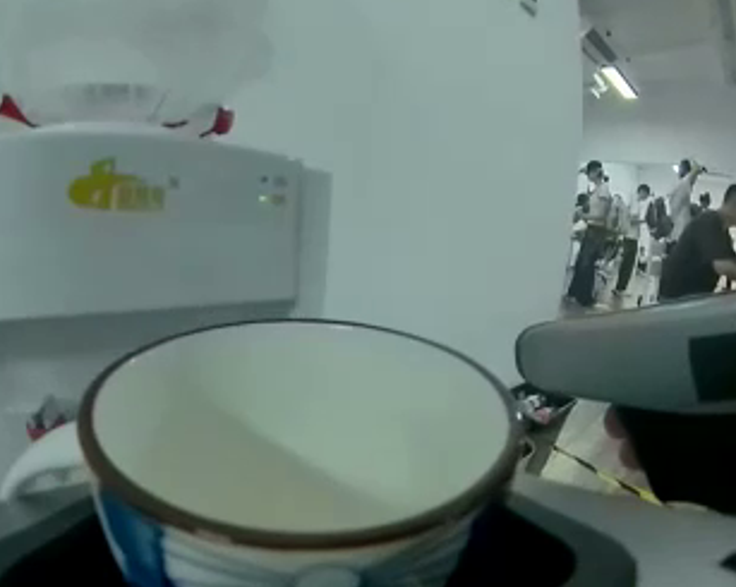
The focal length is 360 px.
What is the depth value of the spot at (348, 250)?
Answer:
about 63.1 cm
What is the depth value of the spot at (68, 413)?
Answer:
about 19.2 cm
What's the z-distance of the spot at (128, 305) from the camera?
Answer:
about 18.1 cm
Tell me if the spot at (106, 463) is farther away than the spot at (94, 104). (Y/N)
Answer:
N
Is the spot at (435, 183) less than 200 cm away from where the picture was taken? (Y/N)
Answer:
Y
Estimate depth: the spot at (413, 1).
Answer:
about 60.6 cm
